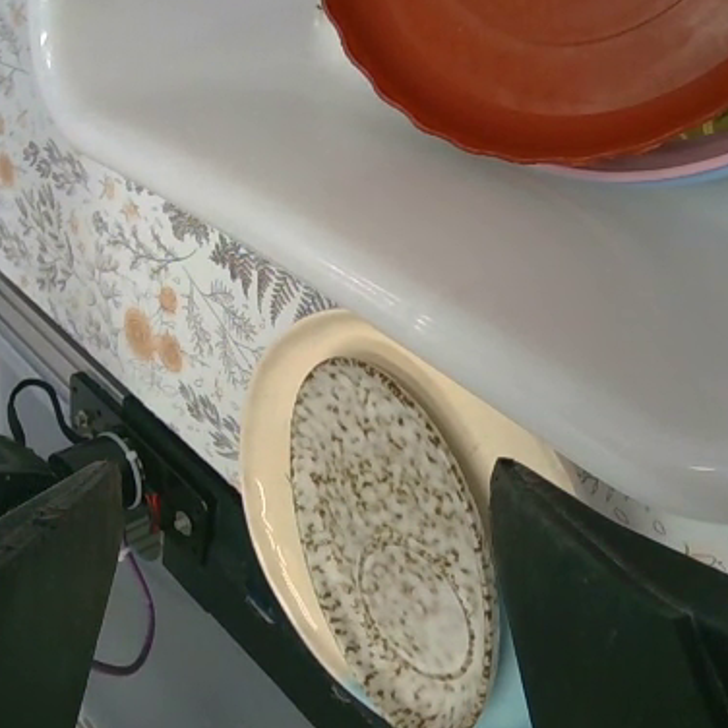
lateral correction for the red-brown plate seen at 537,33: Right.
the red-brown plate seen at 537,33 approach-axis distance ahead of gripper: 154 millimeters.
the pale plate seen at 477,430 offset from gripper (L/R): Right 64 millimeters.
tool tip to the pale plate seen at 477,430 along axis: 91 millimeters.
